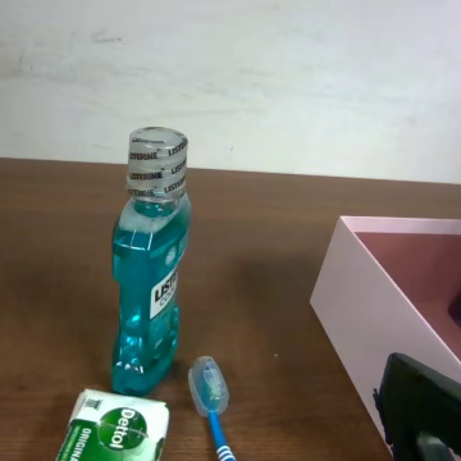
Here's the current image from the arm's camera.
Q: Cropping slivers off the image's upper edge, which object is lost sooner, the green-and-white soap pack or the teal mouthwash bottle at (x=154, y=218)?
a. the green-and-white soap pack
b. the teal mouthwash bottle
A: b. the teal mouthwash bottle
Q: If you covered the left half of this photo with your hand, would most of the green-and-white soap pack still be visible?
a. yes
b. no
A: b. no
